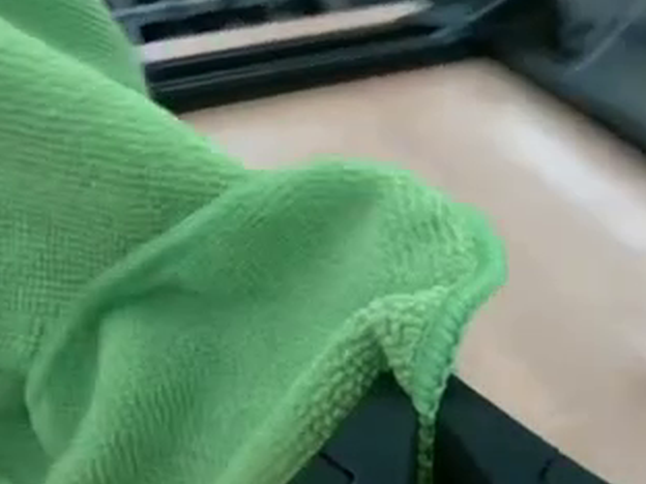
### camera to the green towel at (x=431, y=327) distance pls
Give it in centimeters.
9.8 cm

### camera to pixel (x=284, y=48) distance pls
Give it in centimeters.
57.7 cm

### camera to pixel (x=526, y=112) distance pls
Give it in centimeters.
48.9 cm

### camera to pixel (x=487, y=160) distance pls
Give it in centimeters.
43.5 cm

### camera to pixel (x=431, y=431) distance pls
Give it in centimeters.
8.6 cm

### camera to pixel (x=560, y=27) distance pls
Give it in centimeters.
59.0 cm

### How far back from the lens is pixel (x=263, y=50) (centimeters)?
57.4 cm

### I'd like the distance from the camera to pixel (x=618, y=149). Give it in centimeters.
43.5 cm

